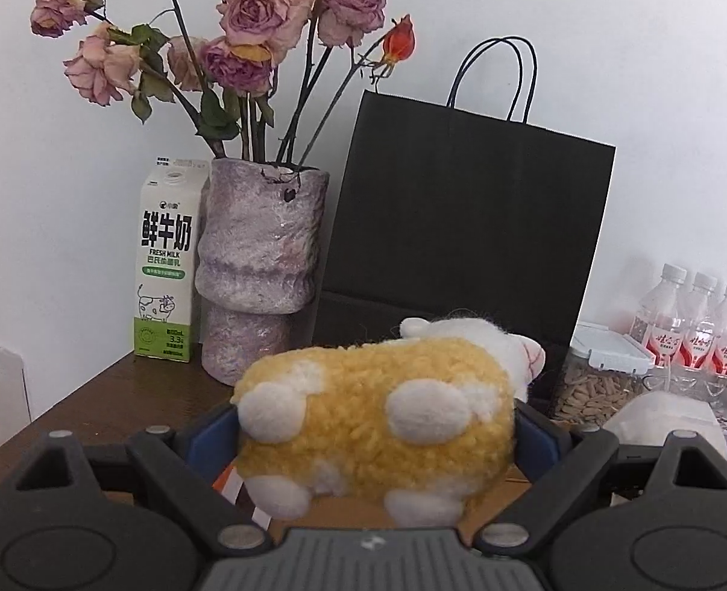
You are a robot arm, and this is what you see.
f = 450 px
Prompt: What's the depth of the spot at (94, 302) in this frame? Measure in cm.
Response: 60.2 cm

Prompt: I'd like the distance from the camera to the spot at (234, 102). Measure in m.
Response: 0.389 m

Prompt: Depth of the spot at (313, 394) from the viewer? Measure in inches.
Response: 5.0 in

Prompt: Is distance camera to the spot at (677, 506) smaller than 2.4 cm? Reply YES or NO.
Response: NO

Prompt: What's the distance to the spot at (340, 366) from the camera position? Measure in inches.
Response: 5.2 in

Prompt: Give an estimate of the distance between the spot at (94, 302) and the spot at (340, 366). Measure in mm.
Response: 620 mm

